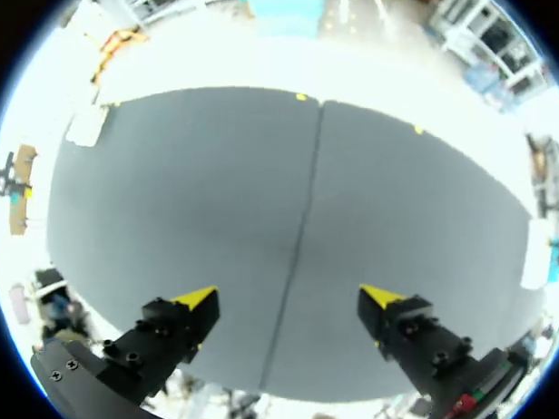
distance camera the spot at pixel 411,263 approximately 30.9 cm
If I'm looking through this camera, how far away is the spot at pixel 421,280? approximately 30.4 cm
Checking: how far is the spot at pixel 250,263 from my camera right now? approximately 32.5 cm
the depth at the spot at pixel 337,375? approximately 29.6 cm
Give me the range from the camera to the spot at pixel 291,226. approximately 32.7 cm
What's the z-distance of the spot at pixel 345,102 from the camera? approximately 33.9 cm
Estimate depth: the spot at pixel 417,78. approximately 28.9 cm
Measure the straight-line distance from the spot at pixel 250,263 to the spot at pixel 291,226. approximately 9.6 cm
